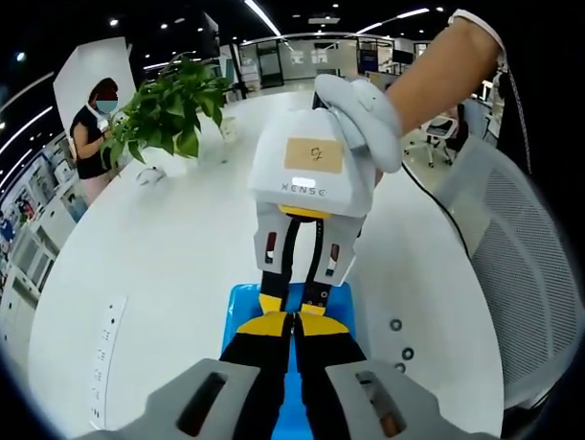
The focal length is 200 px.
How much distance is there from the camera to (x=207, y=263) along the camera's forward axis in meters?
0.29

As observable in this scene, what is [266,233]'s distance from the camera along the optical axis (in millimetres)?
163

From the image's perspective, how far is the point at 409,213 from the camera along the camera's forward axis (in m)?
0.32

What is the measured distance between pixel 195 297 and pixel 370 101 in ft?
0.96

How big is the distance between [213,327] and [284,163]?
22.6 centimetres

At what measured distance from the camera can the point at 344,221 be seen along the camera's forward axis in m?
0.15

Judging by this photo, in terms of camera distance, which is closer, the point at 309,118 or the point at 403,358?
the point at 309,118

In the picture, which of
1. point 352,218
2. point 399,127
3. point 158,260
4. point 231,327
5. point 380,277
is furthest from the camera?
point 158,260

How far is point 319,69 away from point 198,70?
5599 millimetres

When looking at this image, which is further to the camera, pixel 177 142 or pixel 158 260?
pixel 177 142

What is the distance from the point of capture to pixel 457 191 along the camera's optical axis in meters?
0.29

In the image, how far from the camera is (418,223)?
294 millimetres

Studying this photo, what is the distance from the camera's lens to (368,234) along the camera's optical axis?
0.968 ft

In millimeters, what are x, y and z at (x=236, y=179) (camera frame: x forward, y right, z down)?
(456, -130, -94)

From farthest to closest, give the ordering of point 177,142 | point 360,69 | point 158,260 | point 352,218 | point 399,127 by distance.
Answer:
point 360,69
point 177,142
point 158,260
point 352,218
point 399,127

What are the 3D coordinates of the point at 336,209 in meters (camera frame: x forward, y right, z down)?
(0.090, 0.020, -0.005)

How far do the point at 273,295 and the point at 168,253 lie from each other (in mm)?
256

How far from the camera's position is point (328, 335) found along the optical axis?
3.04 inches

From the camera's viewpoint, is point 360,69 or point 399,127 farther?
point 360,69

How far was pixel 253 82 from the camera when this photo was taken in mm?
4718

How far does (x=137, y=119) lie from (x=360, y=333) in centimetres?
60.6

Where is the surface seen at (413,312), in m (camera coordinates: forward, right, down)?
(0.196, 0.147, 0.113)

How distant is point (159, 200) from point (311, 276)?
47.5 centimetres
